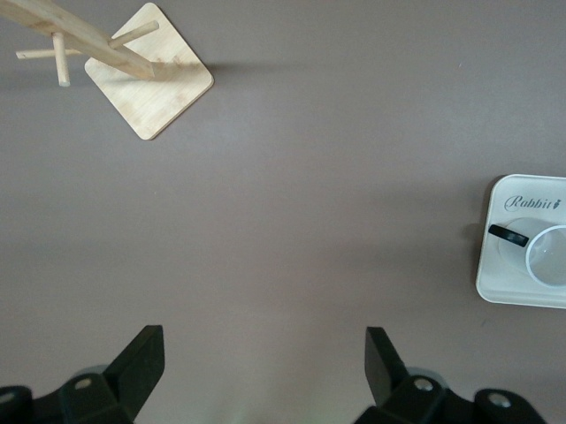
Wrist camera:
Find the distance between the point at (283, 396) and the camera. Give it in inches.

25.8 in

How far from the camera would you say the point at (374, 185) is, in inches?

22.7 in

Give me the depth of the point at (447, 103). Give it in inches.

21.6 in

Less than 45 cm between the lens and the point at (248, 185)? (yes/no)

No

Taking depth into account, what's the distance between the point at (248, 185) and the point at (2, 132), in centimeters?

44.8 cm

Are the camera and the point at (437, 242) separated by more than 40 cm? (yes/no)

Yes

